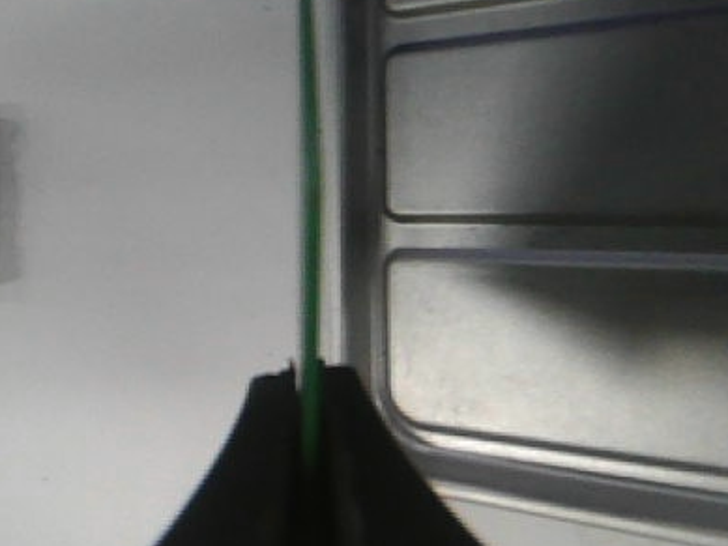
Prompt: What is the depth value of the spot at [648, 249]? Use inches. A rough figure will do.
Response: around 7 in

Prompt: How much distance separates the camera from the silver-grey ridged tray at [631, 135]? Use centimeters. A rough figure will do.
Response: around 17 cm

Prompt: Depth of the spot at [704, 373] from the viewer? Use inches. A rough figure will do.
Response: around 7 in

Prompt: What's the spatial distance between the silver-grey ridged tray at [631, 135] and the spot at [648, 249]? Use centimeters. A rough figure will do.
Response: around 2 cm

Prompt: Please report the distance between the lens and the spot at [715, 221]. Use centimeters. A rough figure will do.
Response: around 17 cm

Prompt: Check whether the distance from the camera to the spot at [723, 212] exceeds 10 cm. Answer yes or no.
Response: yes

